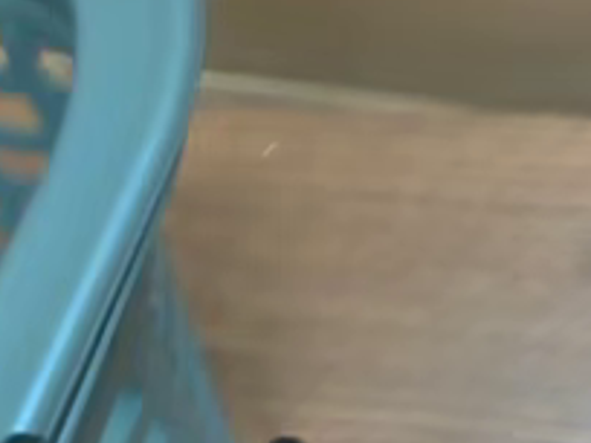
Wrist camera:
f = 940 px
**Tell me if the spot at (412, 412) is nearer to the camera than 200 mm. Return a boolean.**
false

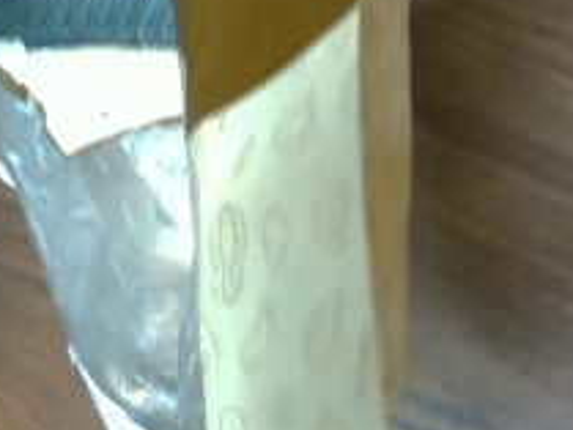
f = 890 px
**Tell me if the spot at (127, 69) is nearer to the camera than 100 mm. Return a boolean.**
false

